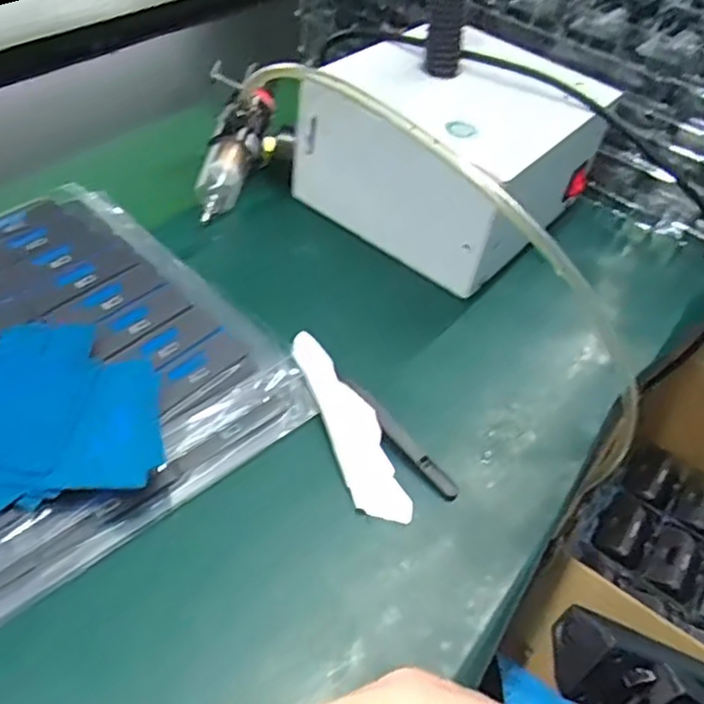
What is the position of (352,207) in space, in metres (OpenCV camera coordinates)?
(0.000, -0.110, 0.500)

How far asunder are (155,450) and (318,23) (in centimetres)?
53.2

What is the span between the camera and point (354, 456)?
1.197 feet

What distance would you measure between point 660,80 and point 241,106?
0.33 m

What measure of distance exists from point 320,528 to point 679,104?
430 millimetres

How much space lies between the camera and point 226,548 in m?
0.32

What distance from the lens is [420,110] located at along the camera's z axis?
0.51 m

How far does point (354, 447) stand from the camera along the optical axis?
36.8cm

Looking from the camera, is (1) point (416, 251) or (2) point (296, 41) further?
(2) point (296, 41)

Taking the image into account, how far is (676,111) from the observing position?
0.52 meters

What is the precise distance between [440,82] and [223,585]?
1.250ft

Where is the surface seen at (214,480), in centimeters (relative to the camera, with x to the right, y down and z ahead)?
(-7.3, 6.8, 34.8)

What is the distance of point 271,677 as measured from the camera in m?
0.29

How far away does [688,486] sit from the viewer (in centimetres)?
75.1

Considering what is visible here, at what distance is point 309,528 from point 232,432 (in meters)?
0.07

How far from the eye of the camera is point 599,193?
0.59 m

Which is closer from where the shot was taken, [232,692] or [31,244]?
[232,692]

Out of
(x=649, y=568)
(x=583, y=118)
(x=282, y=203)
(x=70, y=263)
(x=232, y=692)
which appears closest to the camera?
(x=232, y=692)

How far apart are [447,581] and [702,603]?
48.2 cm

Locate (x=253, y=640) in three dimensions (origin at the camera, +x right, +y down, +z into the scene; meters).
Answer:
(-0.045, 0.132, 0.300)

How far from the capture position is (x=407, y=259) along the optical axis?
492mm

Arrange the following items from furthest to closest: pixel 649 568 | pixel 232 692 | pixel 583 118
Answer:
pixel 649 568, pixel 583 118, pixel 232 692

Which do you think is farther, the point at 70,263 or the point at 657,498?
the point at 657,498
